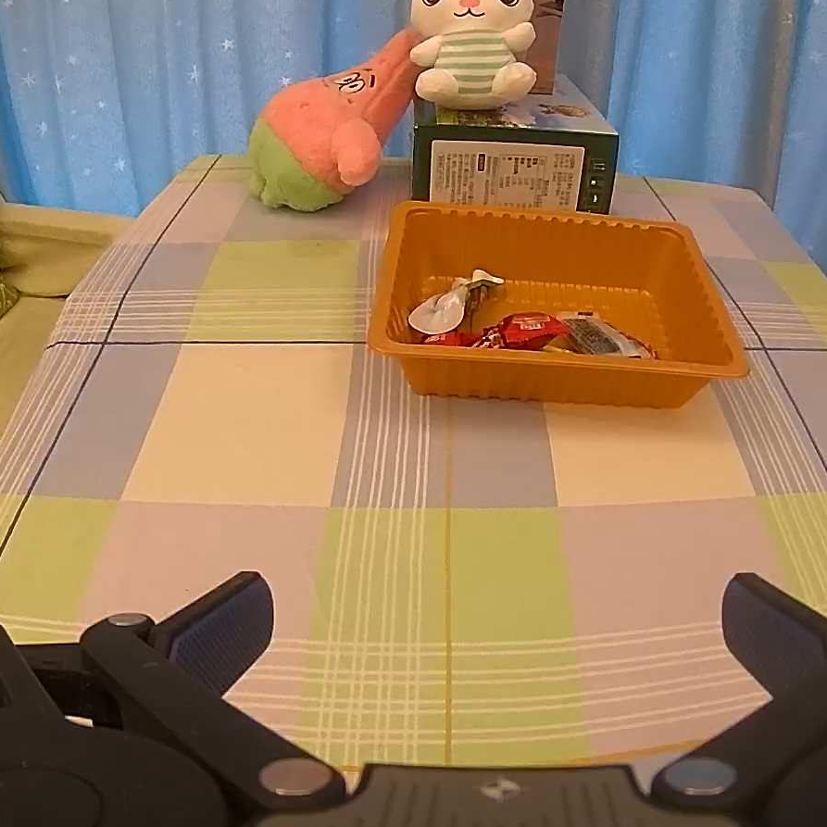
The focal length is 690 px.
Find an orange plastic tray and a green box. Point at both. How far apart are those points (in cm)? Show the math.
Orange plastic tray: pixel (643, 274), depth ≈ 63.6 cm
Green box: pixel (534, 153), depth ≈ 64.7 cm
Difference across the image ≈ 16.0 cm
Depth difference = 64.7 - 63.6 = 1.1 cm
Distance = √(difference across the image² + depth difference²) = √(16.0² + 1.1²) = 16.0 cm
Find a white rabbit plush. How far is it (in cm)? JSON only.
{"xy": [472, 10], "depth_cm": 59.0}
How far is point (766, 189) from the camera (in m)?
0.900
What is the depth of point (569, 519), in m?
0.443
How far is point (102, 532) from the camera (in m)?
0.389
